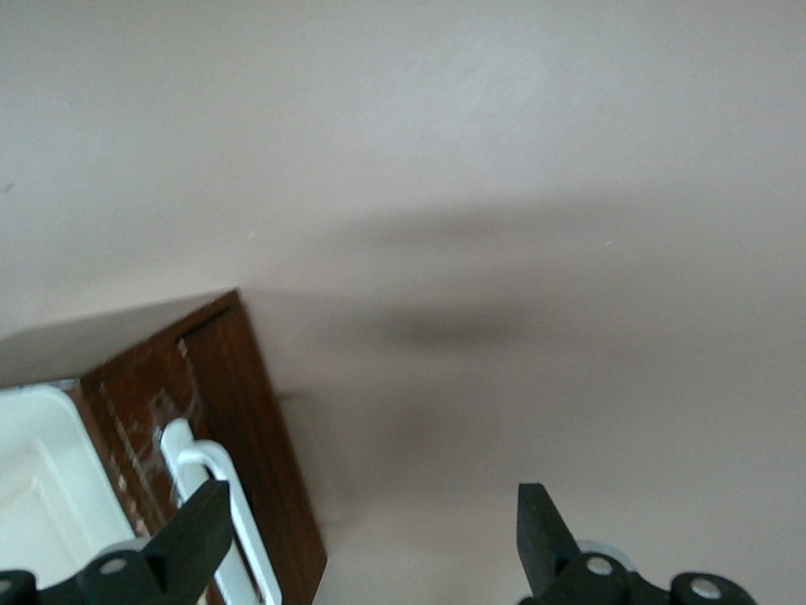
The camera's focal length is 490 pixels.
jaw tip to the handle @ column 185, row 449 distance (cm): 25.8
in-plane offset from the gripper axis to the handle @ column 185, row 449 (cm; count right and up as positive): [-15.2, -8.4]
